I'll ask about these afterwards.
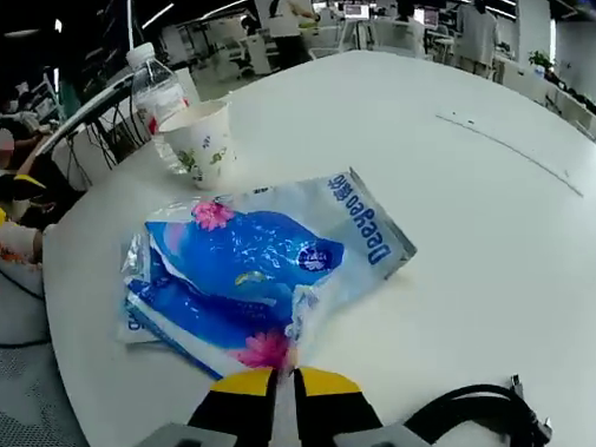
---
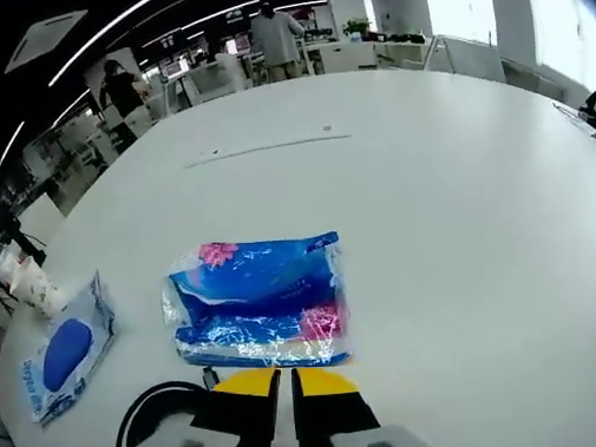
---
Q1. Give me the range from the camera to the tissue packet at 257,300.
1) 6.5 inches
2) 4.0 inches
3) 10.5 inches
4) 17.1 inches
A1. 1

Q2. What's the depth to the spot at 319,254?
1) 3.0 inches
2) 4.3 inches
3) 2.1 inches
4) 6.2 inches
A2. 4

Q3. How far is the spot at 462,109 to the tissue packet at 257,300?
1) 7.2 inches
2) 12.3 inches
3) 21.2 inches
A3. 3

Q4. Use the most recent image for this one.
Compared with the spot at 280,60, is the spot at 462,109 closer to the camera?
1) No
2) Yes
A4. 2

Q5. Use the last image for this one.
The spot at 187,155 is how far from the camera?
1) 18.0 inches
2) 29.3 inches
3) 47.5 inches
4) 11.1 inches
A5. 1

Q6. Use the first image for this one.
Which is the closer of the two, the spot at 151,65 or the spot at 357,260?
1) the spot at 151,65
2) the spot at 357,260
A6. 2

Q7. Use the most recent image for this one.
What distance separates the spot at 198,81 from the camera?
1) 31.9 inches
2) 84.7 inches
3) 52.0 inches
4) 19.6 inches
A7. 2

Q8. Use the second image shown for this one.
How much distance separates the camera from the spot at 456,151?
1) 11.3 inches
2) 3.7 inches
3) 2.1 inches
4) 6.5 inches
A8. 1

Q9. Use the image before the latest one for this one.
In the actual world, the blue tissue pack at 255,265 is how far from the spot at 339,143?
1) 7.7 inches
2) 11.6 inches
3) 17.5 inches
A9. 1

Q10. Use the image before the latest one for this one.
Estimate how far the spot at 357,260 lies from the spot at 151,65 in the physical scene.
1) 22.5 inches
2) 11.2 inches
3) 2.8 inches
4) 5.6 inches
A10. 2

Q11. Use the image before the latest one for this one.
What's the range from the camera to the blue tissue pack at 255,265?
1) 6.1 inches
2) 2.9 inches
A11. 1

